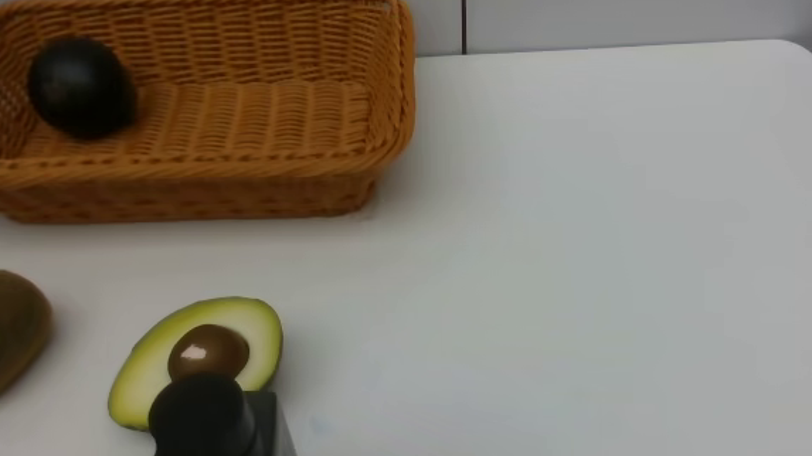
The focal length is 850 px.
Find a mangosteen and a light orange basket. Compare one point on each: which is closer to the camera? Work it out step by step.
Mangosteen: at (81, 85), depth ~ 57.8 cm
Light orange basket: at (213, 191), depth ~ 51.2 cm
Depths: 51.2 < 57.8
Answer: light orange basket
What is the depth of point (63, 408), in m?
0.455
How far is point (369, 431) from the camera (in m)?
0.441
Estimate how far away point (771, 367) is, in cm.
46.4
